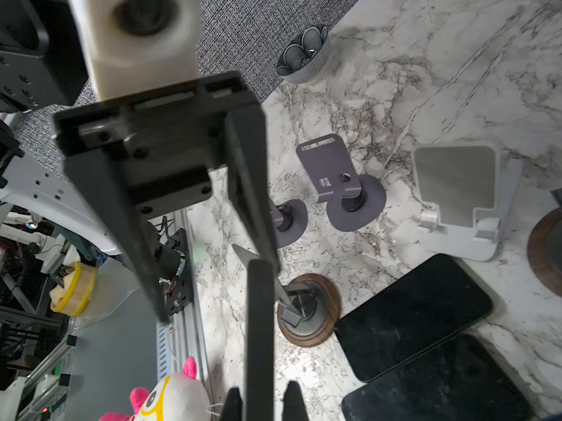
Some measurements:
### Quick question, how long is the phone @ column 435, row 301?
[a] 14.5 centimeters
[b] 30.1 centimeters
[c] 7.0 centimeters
a

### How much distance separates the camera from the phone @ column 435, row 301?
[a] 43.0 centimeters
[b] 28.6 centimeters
b

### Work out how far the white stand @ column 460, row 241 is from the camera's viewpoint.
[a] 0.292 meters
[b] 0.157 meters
a

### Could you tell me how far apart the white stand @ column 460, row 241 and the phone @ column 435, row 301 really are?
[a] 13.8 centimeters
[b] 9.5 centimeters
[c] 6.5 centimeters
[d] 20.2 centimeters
c

